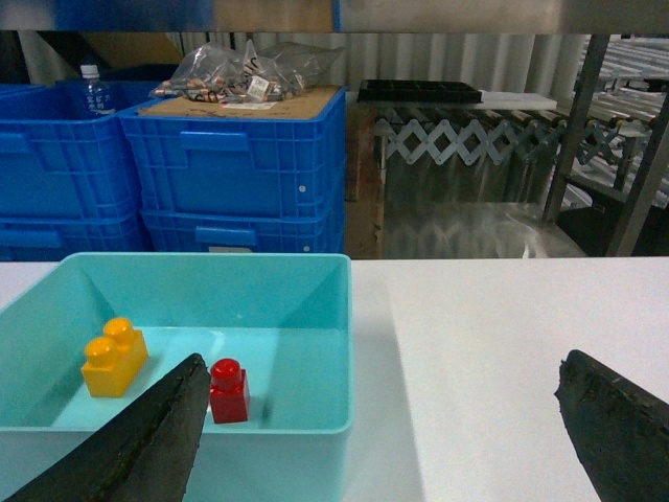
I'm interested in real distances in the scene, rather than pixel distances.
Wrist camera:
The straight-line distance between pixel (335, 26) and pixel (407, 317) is 74 centimeters.
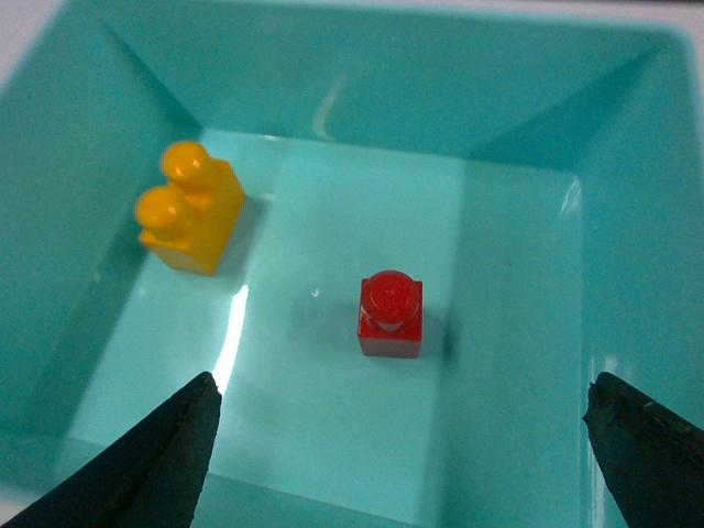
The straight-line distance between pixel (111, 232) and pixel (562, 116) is 29 centimeters.
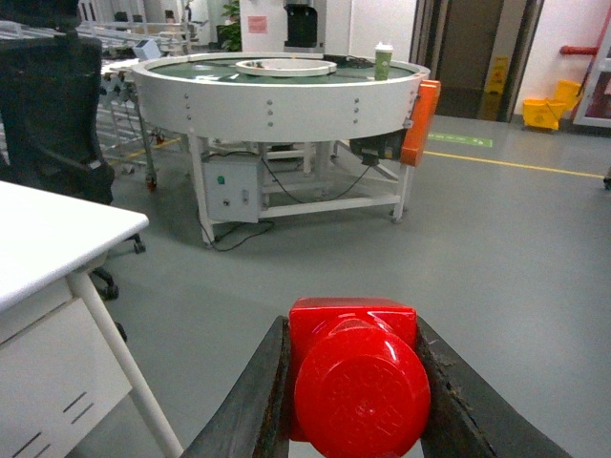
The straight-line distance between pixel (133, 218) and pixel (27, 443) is 46 centimeters.
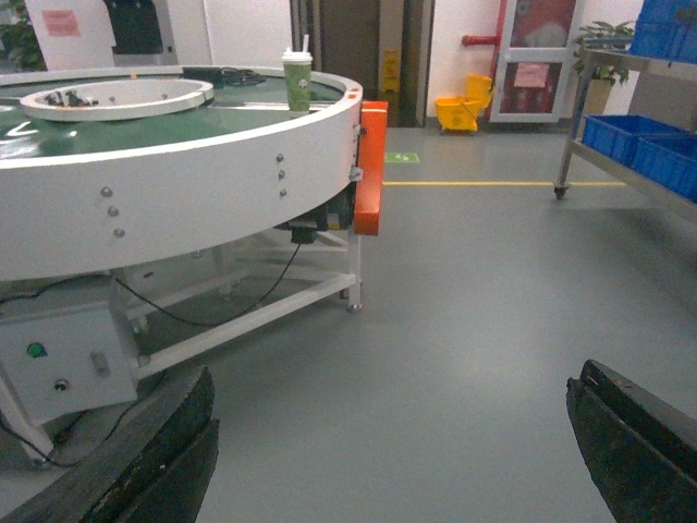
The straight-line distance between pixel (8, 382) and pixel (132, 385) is 27 centimeters.
